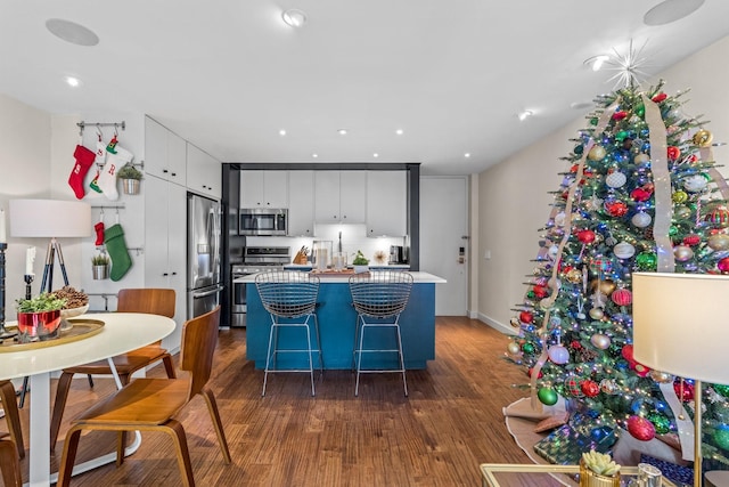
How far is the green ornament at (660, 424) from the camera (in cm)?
153.1
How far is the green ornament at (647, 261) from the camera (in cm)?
161.1
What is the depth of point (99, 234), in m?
3.176
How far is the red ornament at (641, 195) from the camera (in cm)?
163.6
